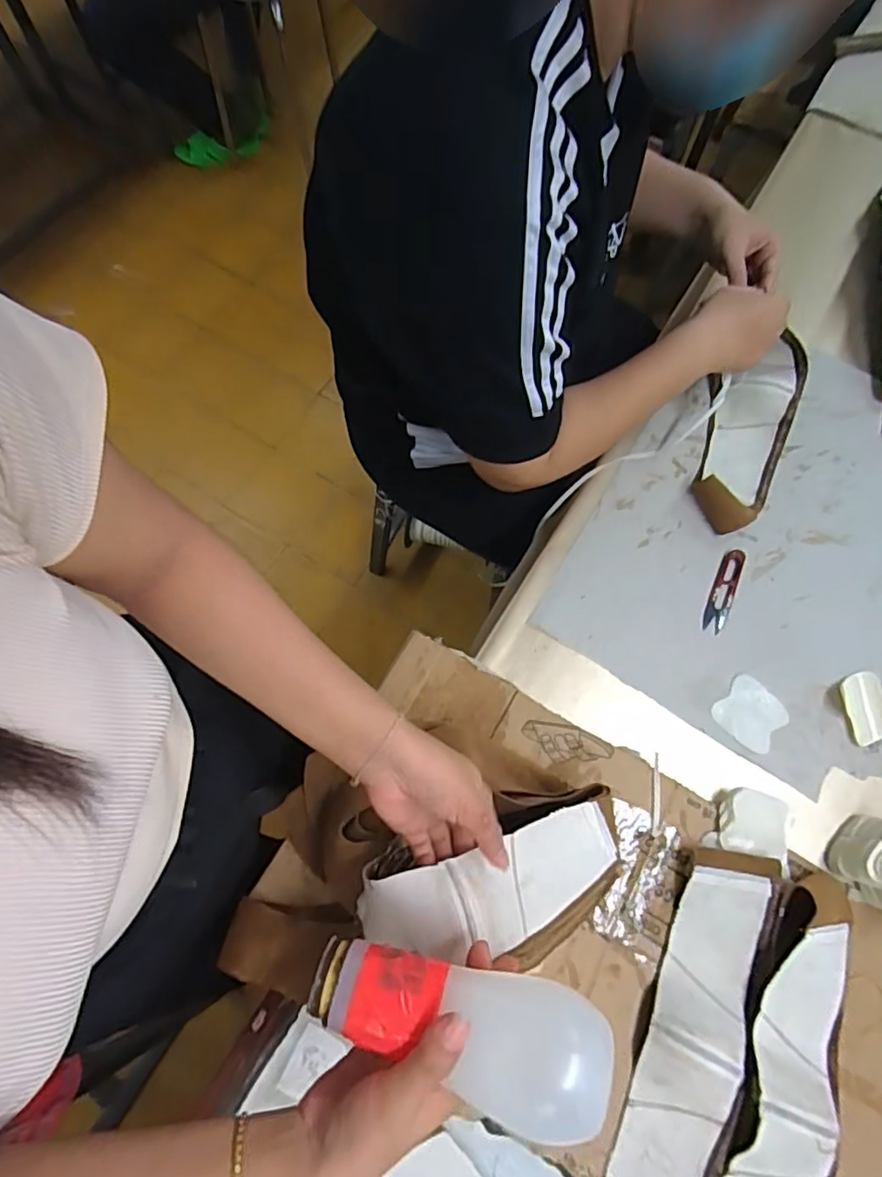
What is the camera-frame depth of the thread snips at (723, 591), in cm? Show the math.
Opposite edges: (739, 549), (709, 630)
Actual span parallel to the image plane ≈ 9.6 cm
Span in pixels = √((739 − 709)² + (630 − 549)²) = 86 px
Focal length ≈ 600 px
Distance from the camera = focal length × actual span / span in pixels = 600 × 9.6 / 86 = 67.0 cm
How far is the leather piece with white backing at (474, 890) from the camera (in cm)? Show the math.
Opposite edges: (356, 903), (617, 873)
Actual span parallel to the image plane ≈ 20.4 cm
Span in pixels = √((617 − 356)² + (903 − 873)²) = 263 px
Distance from the camera = focal length × actual span / span in pixels = 600 × 20.4 / 263 = 46.5 cm
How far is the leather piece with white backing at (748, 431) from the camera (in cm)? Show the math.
Opposite edges: (787, 328), (716, 534)
Actual span parallel to the image plane ≈ 25.5 cm
Span in pixels = √((787 − 716)² + (534 − 328)²) = 218 px
Distance from the camera = focal length × actual span / span in pixels = 600 × 25.5 / 218 = 70.2 cm
